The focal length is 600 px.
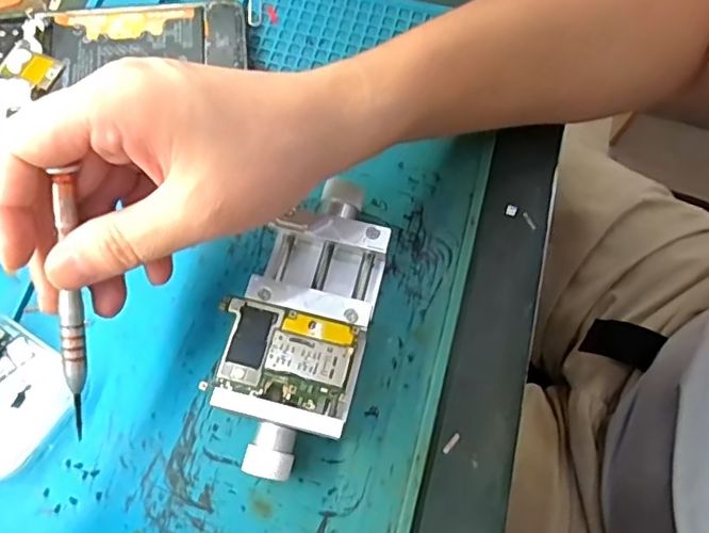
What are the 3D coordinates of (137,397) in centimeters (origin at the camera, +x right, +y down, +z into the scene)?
(-10.3, 6.2, 28.5)

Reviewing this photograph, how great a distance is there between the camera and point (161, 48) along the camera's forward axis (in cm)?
33.2

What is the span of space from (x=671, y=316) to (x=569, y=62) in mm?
297

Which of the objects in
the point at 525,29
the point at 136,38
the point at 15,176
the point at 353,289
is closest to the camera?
the point at 15,176

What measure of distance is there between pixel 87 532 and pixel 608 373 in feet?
1.266

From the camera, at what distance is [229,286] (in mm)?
303

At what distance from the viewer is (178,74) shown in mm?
206

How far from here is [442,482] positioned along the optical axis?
0.899 feet

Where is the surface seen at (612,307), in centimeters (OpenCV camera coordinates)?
(22.7, 3.6, 52.7)

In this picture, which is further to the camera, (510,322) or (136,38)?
(136,38)

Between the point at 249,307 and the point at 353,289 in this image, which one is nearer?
the point at 249,307

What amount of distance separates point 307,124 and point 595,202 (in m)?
0.436

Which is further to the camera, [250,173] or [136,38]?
[136,38]

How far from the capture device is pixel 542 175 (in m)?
0.323

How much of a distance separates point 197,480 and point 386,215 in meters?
0.157

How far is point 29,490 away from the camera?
0.271 meters

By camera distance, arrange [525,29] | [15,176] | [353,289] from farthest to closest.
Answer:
1. [353,289]
2. [525,29]
3. [15,176]

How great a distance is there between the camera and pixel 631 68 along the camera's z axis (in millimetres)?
283

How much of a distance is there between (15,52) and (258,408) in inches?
9.59

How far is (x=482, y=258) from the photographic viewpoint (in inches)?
12.13

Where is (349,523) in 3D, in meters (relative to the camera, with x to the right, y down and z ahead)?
(-0.002, 0.115, 0.267)

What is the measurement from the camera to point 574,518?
0.458 metres

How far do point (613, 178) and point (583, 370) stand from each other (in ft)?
0.696
